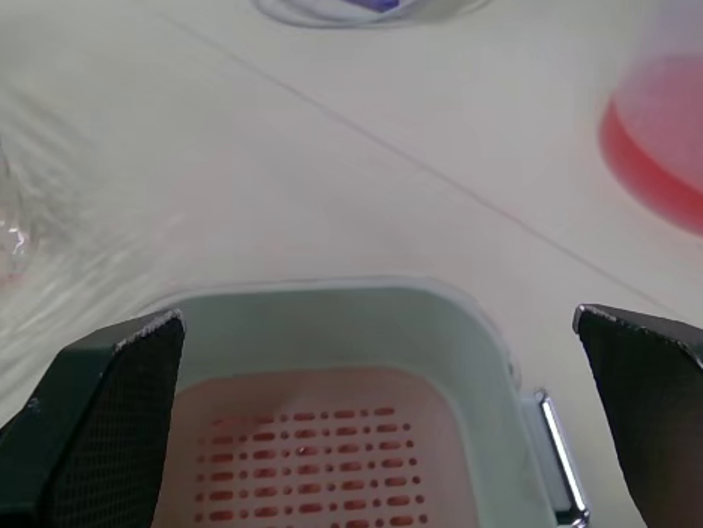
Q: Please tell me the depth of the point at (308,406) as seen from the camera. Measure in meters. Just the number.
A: 0.245
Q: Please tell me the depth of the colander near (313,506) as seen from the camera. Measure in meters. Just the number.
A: 0.228
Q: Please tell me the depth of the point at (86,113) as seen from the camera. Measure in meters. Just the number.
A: 0.381
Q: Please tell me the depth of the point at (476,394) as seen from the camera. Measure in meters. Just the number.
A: 0.221
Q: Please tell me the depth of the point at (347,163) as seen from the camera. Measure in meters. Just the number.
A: 0.371
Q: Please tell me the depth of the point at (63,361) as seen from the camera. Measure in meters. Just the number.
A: 0.070
